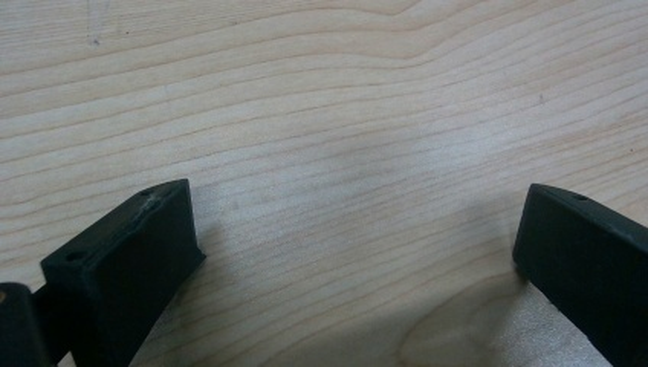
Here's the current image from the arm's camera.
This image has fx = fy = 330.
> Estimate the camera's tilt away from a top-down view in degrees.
Roughly 24°
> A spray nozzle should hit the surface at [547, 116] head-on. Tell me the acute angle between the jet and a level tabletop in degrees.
Roughly 90°
